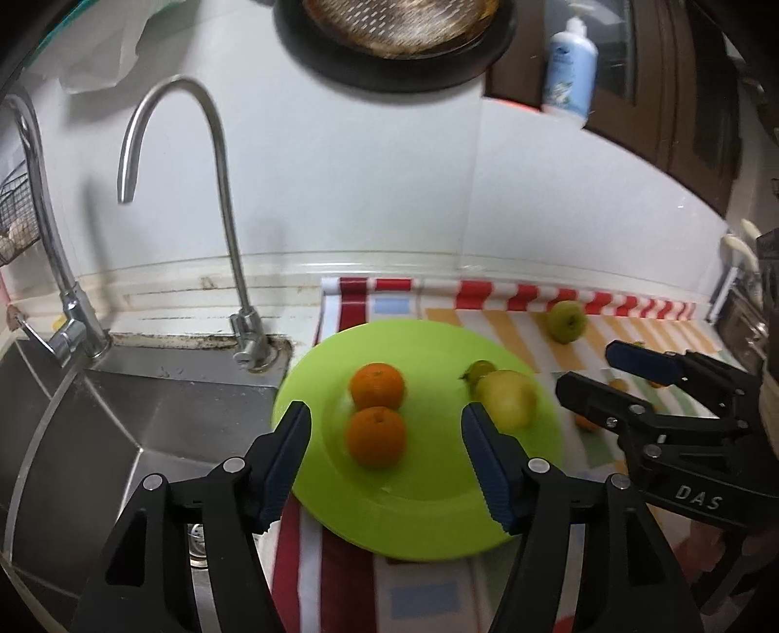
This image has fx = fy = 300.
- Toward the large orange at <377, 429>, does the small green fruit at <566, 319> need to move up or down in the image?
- down
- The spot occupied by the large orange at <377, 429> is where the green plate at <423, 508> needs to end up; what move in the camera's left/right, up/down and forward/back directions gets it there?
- left by 0.028 m, then up by 0.051 m, then forward by 0.012 m
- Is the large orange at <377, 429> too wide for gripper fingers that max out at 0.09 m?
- no
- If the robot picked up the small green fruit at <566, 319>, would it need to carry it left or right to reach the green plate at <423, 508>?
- left
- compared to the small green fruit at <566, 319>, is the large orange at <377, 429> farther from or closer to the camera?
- closer
